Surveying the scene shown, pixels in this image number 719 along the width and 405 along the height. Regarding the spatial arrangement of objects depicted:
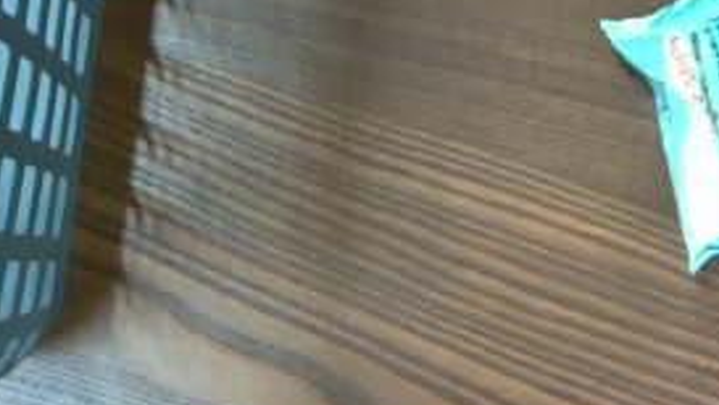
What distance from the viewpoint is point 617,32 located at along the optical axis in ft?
1.244

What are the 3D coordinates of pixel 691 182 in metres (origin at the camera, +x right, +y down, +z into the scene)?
(0.140, -0.009, 0.368)

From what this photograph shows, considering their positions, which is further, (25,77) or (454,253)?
(454,253)

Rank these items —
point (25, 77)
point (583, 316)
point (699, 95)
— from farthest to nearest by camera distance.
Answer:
point (583, 316) → point (699, 95) → point (25, 77)

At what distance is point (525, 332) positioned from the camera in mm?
398

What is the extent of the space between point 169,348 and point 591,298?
198 mm

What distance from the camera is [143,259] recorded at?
41.3 cm

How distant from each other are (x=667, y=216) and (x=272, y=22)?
209 millimetres

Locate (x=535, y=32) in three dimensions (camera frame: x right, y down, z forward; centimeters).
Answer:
(8.4, -8.2, 41.1)

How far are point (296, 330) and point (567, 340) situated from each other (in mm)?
124

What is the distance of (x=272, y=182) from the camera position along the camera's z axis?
41.2 cm

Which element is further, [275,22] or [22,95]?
[275,22]

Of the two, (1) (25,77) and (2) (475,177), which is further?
(2) (475,177)

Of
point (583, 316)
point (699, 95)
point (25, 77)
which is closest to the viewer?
point (25, 77)

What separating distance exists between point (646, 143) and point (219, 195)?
203mm

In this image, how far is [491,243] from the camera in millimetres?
403

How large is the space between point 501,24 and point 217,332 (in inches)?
7.91

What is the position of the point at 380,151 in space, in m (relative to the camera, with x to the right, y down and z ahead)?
(0.010, -0.025, 0.411)

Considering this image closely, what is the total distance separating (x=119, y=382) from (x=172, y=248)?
0.224 ft

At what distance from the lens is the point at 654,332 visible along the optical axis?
39.5cm

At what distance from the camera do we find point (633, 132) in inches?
15.89

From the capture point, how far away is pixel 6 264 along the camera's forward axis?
0.315 m

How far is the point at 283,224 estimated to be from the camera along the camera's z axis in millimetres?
410
